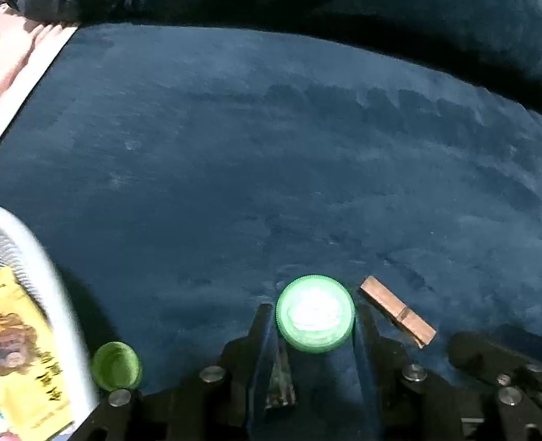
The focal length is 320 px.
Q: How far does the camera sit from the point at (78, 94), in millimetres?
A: 327 millimetres
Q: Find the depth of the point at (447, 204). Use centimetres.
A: 26.0 centimetres
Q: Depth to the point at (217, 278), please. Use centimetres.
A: 20.7 centimetres
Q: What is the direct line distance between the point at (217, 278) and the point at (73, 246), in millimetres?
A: 120 millimetres
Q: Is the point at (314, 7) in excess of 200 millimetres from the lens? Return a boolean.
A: true
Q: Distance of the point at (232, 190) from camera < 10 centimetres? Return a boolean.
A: false
